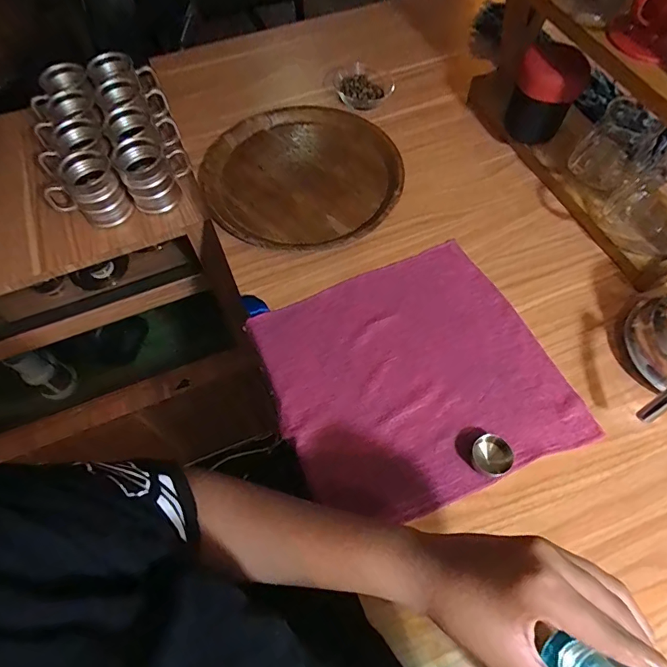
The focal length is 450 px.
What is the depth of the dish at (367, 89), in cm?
75.6
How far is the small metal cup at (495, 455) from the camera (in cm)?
48.4
